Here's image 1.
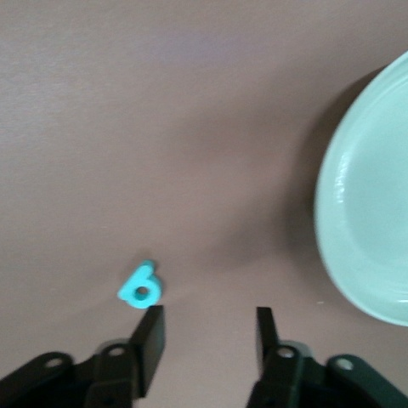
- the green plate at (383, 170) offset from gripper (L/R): 11 cm right
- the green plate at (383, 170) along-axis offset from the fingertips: 6 cm
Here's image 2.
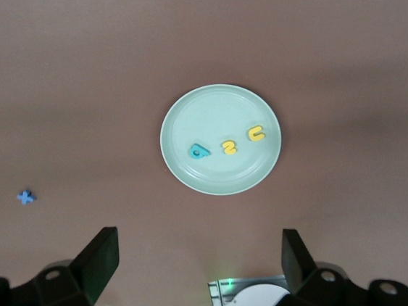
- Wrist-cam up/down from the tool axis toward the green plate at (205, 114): up
